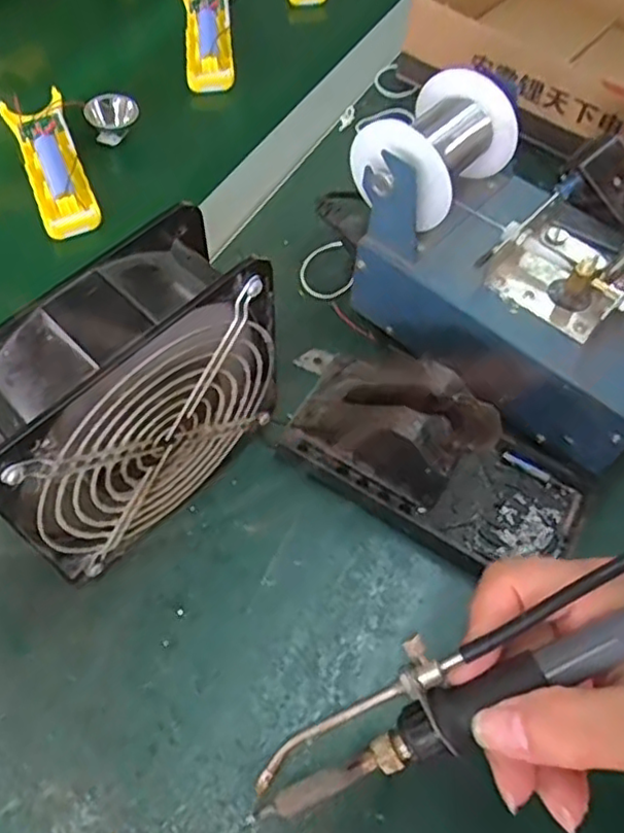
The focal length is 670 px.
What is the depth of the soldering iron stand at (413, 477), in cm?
35.9
